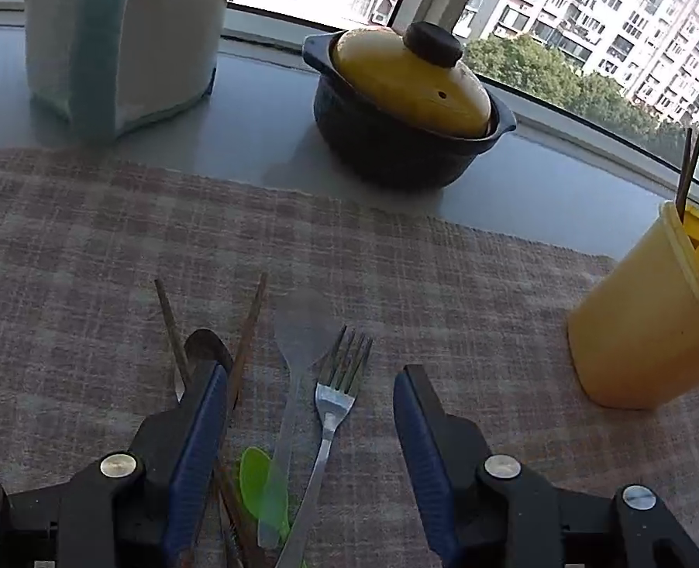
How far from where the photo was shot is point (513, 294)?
376mm

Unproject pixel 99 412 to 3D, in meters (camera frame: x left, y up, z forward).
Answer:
(0.125, -0.067, 0.213)

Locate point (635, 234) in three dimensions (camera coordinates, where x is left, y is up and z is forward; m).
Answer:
(-0.376, 0.058, 0.545)

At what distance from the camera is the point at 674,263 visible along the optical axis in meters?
0.261

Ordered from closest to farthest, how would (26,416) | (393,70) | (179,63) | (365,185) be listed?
(26,416)
(179,63)
(393,70)
(365,185)

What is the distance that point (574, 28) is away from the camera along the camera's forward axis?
1.665ft

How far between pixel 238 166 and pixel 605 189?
50.3 centimetres

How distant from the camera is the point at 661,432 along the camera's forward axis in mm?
351

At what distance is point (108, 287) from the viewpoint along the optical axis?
253 millimetres

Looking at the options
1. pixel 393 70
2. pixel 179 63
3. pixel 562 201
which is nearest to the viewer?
pixel 179 63

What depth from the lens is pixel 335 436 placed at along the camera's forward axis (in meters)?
0.255

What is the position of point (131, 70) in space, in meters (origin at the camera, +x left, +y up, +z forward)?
(0.144, 0.142, 0.273)

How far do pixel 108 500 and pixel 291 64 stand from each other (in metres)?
0.487

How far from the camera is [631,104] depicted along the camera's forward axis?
0.611 metres

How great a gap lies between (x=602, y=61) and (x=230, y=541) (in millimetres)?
690

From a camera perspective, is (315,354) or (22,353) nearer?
(22,353)

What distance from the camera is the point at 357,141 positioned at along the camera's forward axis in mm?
363

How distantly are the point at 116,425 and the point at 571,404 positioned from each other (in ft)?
1.019

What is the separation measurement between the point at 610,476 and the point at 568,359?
103 mm

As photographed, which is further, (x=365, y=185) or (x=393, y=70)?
(x=365, y=185)

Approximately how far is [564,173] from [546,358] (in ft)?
1.021

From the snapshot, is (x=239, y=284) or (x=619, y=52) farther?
(x=619, y=52)

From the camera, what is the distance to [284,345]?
0.275 meters
